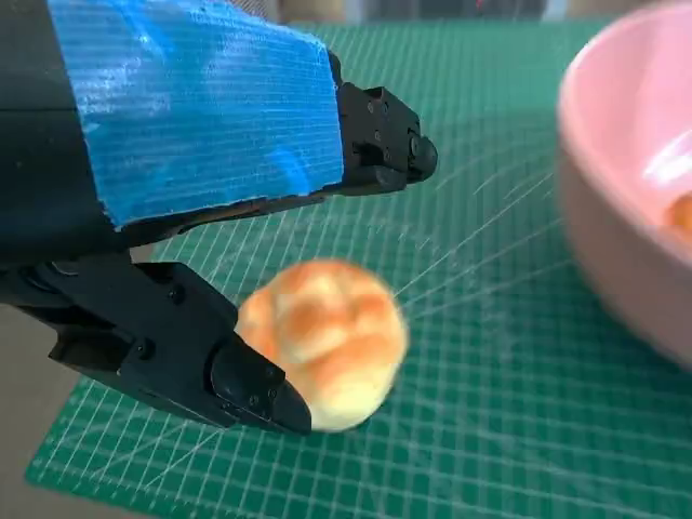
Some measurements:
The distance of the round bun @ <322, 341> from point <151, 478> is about 0.10 metres.
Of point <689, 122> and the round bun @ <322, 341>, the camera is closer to the round bun @ <322, 341>.
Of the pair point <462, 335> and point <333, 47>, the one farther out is point <333, 47>.
